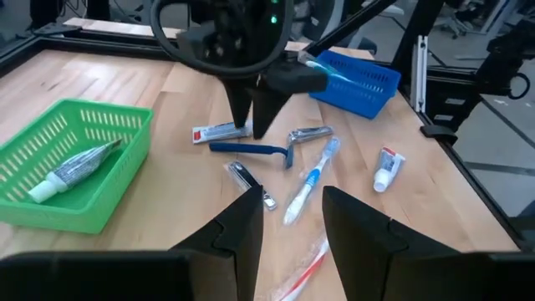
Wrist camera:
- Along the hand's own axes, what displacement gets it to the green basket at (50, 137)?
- Left 25.4 cm, down 3.0 cm, forward 18.7 cm.
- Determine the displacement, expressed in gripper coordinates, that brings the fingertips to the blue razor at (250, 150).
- Left 3.7 cm, down 6.5 cm, forward 24.6 cm.
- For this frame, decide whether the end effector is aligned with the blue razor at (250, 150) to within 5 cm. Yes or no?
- No.
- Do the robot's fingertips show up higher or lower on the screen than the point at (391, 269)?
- Higher.
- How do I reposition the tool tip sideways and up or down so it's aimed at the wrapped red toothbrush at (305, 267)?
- Right 2.4 cm, down 13.9 cm.
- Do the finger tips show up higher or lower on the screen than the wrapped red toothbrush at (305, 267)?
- Higher.
